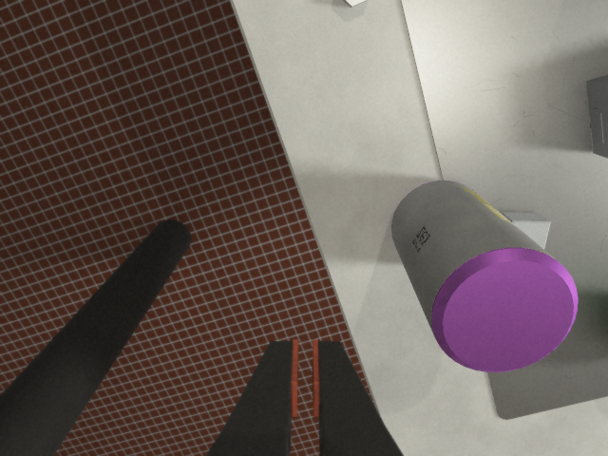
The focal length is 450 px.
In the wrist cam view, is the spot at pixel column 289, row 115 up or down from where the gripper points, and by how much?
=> 0.046 meters up
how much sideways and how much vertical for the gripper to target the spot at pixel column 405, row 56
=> 0.062 meters right / 0.082 meters up
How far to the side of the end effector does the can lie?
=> 0.077 meters right
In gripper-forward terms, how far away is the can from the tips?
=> 0.057 meters
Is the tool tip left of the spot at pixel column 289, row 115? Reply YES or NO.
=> NO
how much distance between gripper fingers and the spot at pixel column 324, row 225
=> 0.184 meters
